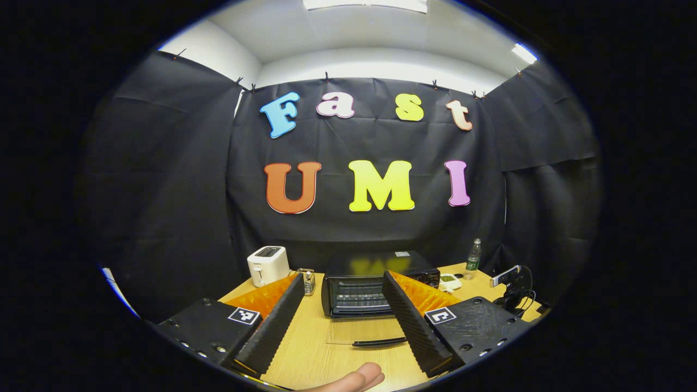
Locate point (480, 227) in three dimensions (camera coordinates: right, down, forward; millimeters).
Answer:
(784, 188, 786)

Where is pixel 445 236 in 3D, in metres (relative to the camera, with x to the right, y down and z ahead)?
(0.526, 0.222, 0.794)

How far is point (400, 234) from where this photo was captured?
798 millimetres

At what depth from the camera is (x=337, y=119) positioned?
838 millimetres

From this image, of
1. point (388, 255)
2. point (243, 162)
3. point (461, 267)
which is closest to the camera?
point (388, 255)

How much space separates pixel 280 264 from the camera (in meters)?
0.613

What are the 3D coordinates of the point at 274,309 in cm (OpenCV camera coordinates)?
(-4.2, 7.4, 7.7)

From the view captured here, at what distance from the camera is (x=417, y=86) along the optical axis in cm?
82.9

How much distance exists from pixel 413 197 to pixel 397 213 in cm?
11.7

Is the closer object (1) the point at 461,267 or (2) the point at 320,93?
(1) the point at 461,267

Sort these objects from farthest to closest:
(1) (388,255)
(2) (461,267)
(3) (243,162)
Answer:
(3) (243,162)
(2) (461,267)
(1) (388,255)

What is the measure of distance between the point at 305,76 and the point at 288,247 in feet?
4.228

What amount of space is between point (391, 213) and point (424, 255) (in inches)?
12.18

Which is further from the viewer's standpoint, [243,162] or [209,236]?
[243,162]

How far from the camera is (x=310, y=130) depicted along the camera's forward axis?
838mm

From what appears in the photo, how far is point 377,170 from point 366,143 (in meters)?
0.170

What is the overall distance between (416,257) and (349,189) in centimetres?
47.0

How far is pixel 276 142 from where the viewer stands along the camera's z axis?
0.830 metres

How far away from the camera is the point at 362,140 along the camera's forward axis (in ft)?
2.754

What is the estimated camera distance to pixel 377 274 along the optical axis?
15.95 inches

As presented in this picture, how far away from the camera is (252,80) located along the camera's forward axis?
91.5 cm

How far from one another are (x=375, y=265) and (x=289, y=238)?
493 millimetres

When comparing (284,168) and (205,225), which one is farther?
(284,168)
